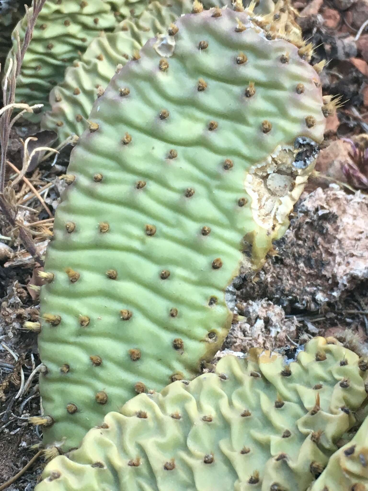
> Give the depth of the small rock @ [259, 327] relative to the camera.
Somewhere near 10.2 inches.
